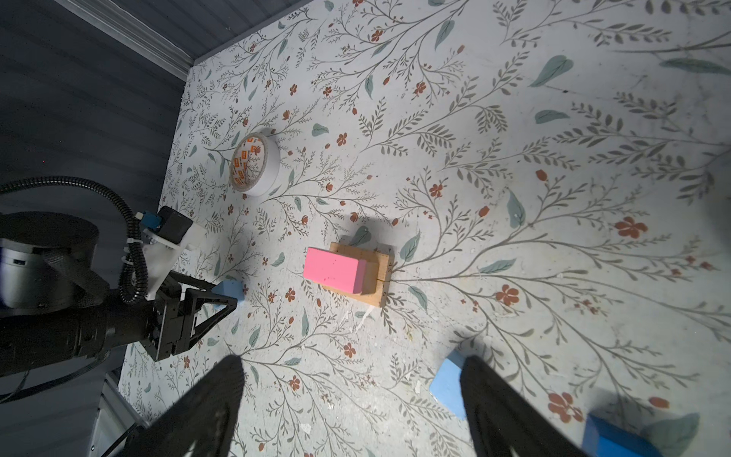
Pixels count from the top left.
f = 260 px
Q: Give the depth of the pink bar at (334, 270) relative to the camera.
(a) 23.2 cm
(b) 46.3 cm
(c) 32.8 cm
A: a
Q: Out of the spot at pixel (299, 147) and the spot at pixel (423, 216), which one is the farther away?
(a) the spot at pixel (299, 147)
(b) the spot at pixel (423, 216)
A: a
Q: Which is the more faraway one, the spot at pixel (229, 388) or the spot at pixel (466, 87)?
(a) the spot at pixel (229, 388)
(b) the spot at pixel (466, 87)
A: b
